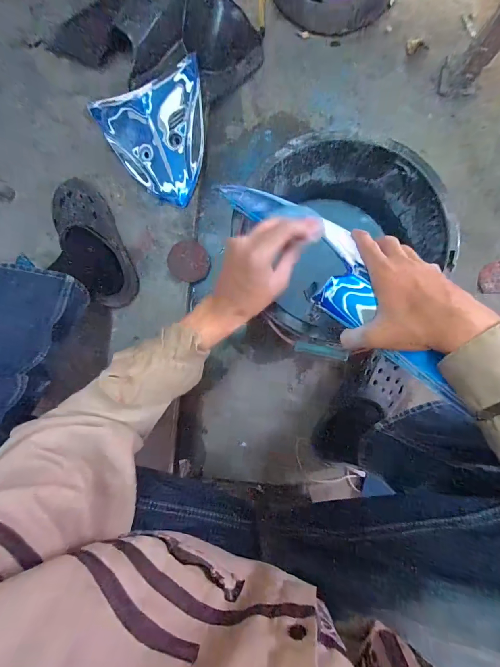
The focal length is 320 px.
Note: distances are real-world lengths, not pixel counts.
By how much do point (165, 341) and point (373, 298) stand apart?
9.11 inches

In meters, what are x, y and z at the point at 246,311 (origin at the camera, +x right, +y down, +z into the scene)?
(-0.004, -0.025, 0.367)

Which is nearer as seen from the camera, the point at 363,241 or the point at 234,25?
the point at 363,241

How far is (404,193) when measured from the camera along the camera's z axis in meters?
0.528

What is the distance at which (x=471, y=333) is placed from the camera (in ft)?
0.859

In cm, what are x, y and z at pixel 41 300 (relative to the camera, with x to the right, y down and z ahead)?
(-32.0, -5.0, 48.9)

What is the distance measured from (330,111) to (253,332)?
58.0cm

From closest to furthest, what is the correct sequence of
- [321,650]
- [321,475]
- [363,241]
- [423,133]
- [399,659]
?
[321,650] < [399,659] < [363,241] < [321,475] < [423,133]

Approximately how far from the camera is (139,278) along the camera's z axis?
698 mm

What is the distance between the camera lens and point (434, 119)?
747mm

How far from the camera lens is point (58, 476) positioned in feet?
0.918

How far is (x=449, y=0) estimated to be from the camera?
794 millimetres

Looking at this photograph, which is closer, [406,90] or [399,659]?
[399,659]

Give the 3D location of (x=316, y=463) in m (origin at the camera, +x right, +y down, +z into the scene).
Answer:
(0.142, 0.277, 0.682)

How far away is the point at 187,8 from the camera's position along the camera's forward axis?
2.366 feet

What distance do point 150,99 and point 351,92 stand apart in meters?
0.484

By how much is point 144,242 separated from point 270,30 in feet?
2.068

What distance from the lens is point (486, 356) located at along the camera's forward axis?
0.252 metres

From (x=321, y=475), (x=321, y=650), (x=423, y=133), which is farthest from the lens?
(x=423, y=133)

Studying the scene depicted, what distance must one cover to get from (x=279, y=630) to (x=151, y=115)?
0.871 metres

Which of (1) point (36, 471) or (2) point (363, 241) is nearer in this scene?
(1) point (36, 471)

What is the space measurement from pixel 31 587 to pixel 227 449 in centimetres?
53.0

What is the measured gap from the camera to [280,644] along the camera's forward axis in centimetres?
20.1
